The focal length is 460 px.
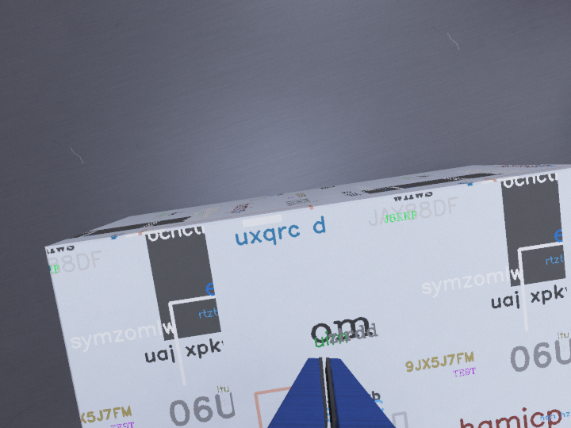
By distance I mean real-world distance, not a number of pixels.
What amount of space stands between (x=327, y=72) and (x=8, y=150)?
6.58 inches

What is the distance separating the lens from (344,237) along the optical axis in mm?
149

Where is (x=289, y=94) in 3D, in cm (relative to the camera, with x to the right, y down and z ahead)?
(0.2, -6.1, 23.5)

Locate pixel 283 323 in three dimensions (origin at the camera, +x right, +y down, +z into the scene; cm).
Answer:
(-0.1, 3.6, 15.1)

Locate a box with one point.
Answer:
(331, 283)

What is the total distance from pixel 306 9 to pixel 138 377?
186 mm

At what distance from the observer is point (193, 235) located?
0.15 metres

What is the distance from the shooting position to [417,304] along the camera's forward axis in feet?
0.50

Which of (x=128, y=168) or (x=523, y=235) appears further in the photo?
(x=128, y=168)

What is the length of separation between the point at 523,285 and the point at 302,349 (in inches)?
3.02

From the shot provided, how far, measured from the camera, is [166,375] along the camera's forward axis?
0.498 ft

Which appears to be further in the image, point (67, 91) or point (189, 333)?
point (67, 91)

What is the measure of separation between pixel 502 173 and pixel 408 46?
98 mm

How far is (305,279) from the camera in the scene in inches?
5.91

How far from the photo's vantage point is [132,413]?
0.500ft

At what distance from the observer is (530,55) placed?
9.36 inches

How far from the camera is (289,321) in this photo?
151mm
